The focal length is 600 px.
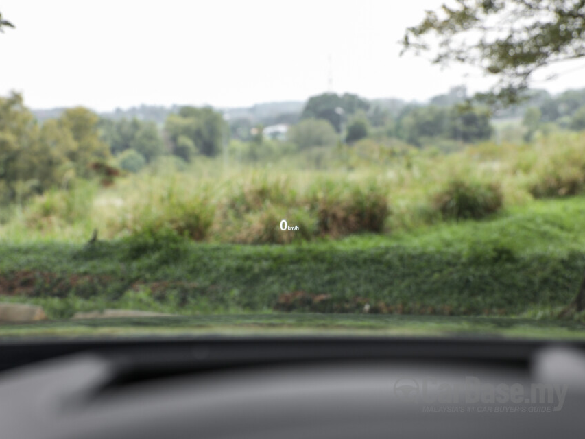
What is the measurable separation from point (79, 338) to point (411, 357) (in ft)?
2.18

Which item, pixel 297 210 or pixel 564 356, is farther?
pixel 297 210

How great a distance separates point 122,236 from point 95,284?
247 cm

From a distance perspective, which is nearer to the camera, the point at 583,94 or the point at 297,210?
the point at 297,210

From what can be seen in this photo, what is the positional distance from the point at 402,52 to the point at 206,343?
5879 millimetres

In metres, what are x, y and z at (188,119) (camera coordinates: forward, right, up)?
(19.02, -3.31, 3.19)

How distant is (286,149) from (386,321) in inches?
501

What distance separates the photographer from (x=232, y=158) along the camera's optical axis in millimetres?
13410

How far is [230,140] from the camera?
15.7 meters

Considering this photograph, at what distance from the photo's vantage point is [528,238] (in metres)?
9.31

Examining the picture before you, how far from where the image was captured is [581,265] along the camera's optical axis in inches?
309

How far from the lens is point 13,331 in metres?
1.52

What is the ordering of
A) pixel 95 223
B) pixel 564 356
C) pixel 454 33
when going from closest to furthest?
pixel 564 356
pixel 454 33
pixel 95 223

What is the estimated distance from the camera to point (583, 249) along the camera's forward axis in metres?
8.58

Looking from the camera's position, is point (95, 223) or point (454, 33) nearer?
point (454, 33)

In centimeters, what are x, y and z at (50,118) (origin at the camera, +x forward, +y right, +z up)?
(2305, -933, 390)

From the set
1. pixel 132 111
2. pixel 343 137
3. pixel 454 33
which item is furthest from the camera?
pixel 132 111

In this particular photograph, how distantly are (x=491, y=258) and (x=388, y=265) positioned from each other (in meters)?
1.36

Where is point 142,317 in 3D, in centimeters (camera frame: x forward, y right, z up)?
(176, -44, -29)

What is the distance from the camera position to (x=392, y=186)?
482 inches

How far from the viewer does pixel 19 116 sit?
2284 centimetres

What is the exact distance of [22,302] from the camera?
711 centimetres

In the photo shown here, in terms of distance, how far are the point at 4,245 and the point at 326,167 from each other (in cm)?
649
